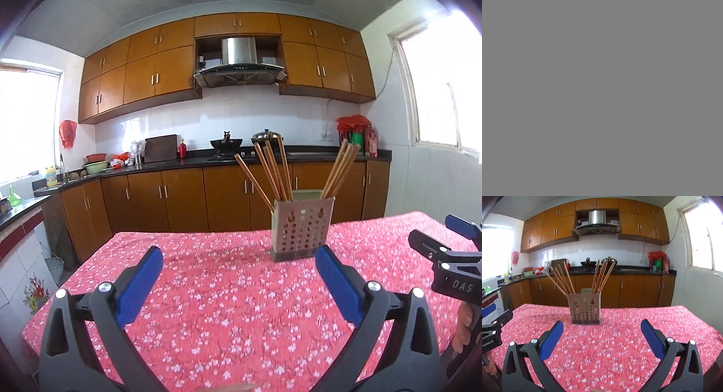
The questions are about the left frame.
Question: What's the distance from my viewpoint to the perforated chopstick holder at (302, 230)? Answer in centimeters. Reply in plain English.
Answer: Seen from the camera, the perforated chopstick holder at (302, 230) lies at a depth of 37.1cm.

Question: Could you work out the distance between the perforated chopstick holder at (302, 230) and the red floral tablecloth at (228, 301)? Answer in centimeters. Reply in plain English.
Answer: The perforated chopstick holder at (302, 230) and the red floral tablecloth at (228, 301) sit about 20.6cm from each other.

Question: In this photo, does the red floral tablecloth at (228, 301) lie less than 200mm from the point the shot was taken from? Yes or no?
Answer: no

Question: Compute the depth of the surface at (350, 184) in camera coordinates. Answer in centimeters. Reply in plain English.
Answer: The surface at (350, 184) has a depth from the camera of 153.4cm.

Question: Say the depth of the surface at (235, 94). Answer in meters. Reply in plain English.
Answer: The range from the camera to the surface at (235, 94) is 1.856m.

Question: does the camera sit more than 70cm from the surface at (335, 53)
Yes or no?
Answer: yes

